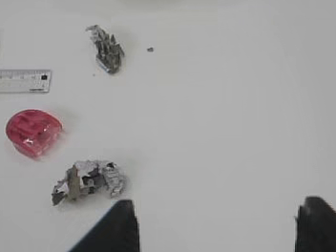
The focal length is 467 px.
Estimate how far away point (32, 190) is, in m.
0.379
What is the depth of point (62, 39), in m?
0.480
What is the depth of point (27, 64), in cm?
46.1
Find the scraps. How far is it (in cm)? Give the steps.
Pixel: (89, 179)
Edges: (55, 185), (124, 176)
Size in pixels = sqrt((124 - 55)^2 + (185 - 176)^2) = 70 px
Physical size ≈ 5.2 cm
Depth = focal length * physical size / size in pixels = 467 * 5.2 / 70 = 34.7 cm
